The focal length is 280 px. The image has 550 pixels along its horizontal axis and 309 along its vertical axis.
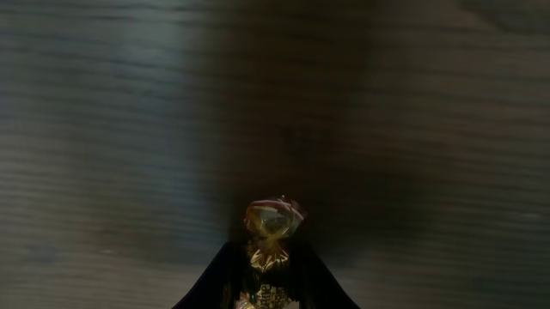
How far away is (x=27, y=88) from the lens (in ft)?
0.263

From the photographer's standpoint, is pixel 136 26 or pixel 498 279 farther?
pixel 498 279

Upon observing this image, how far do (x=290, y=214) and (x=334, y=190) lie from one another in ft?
0.056

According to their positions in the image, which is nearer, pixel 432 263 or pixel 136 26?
pixel 136 26

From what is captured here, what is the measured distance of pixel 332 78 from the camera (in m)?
0.078

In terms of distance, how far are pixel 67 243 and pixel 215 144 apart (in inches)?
2.77

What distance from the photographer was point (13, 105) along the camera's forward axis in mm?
82

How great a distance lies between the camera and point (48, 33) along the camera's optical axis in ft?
0.243

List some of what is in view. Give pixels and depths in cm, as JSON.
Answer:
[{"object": "gold-wrapped candy", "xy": [273, 220], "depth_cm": 8.5}]

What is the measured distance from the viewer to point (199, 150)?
87 millimetres

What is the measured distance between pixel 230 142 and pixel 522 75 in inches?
3.31

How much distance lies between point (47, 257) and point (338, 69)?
0.123m

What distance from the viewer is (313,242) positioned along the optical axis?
10.1 centimetres

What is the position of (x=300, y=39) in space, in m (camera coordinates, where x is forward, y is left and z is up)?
(0.074, -0.007, 0.031)

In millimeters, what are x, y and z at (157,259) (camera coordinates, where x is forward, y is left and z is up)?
(105, 44, -39)

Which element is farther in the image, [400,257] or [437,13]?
[400,257]

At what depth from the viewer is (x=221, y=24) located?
0.072 metres

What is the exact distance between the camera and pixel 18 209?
0.097m
